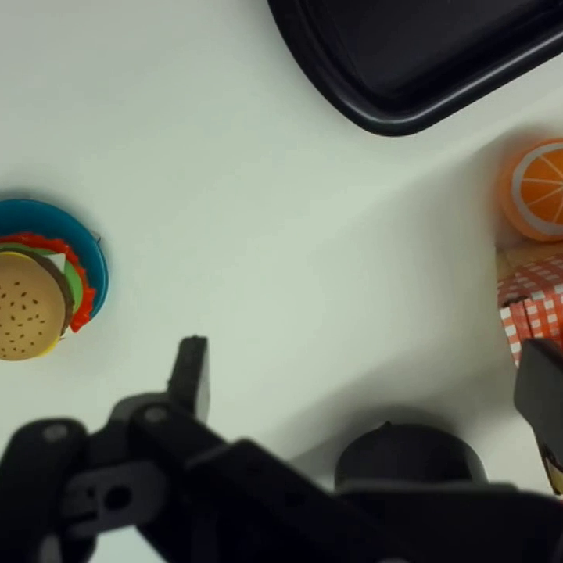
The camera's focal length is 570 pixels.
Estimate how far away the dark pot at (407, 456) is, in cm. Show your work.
Physical span ≈ 9.2 cm
Opposite edges: (339, 458), (471, 449)
Span in the image = √((471 − 339)² + (458 − 449)²) = 132 px
Depth = focal length × physical span / span in the image = 570 × 9.2 / 132 = 39.7 cm
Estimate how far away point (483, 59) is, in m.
0.309
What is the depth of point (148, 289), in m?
0.393
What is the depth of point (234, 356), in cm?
41.3
